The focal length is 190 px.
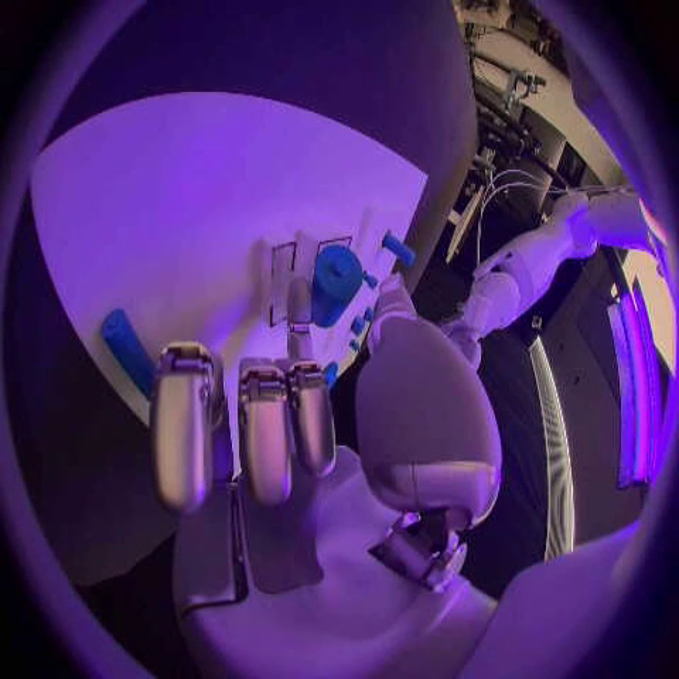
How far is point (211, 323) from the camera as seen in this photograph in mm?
109

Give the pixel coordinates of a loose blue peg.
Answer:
(123, 350)

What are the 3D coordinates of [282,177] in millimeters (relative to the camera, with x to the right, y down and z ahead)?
(-32, -77, 96)

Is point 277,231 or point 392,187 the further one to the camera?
point 392,187

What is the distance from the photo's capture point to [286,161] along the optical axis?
9.2 centimetres

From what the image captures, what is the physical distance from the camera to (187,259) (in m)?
0.08

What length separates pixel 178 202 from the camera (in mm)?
61

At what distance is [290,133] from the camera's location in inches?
3.25

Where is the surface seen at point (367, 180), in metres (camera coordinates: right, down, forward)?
(0.028, -0.116, 0.151)

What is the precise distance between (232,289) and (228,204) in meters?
0.04

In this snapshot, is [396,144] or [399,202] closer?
[396,144]

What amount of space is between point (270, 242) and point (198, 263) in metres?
0.05

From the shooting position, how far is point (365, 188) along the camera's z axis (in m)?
0.16

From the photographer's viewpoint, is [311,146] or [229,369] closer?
[311,146]

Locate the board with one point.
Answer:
[170, 200]

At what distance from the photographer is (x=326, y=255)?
134 millimetres

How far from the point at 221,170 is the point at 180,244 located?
0.04 meters

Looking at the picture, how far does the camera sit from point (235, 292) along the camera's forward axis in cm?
11.4

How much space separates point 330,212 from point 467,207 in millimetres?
1642
